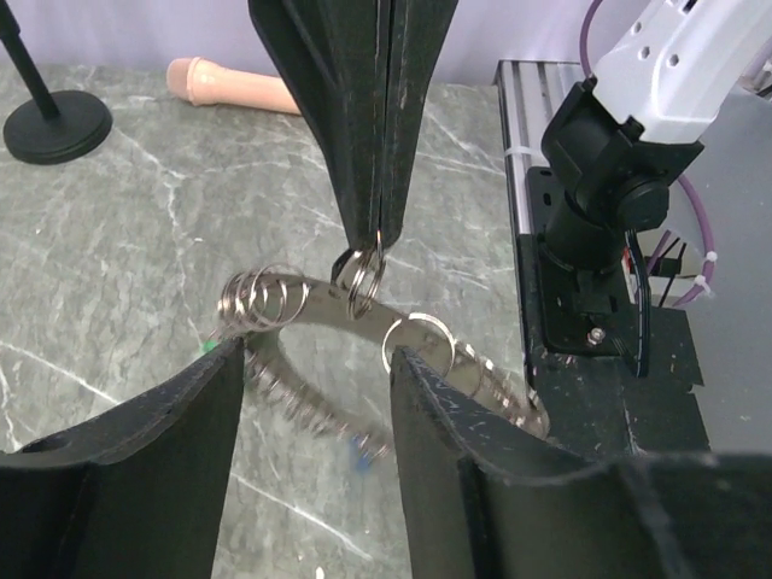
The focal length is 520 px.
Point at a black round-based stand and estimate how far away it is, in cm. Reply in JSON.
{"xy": [46, 141], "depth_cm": 53.2}
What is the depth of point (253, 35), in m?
0.62
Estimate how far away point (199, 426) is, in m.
0.10
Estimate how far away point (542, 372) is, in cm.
38.7
